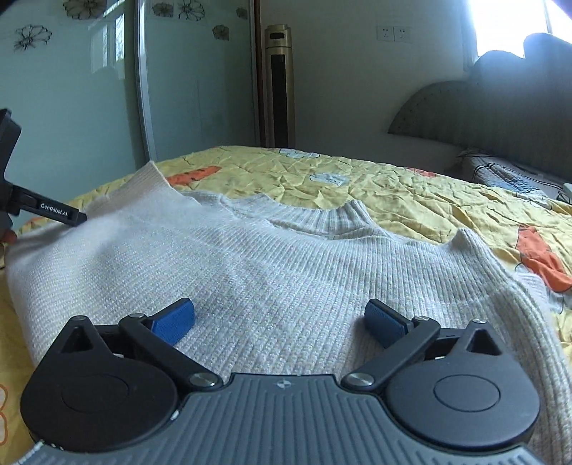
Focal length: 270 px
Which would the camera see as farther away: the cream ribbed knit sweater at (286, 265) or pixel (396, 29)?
pixel (396, 29)
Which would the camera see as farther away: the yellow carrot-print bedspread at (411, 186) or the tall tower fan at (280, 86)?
the tall tower fan
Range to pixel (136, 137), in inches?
approx. 33.0 inches
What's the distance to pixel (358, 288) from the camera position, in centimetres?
approx. 15.2 centimetres
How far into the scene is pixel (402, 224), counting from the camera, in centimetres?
approx. 29.0 centimetres
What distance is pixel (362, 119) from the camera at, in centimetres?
approx. 120.4 centimetres
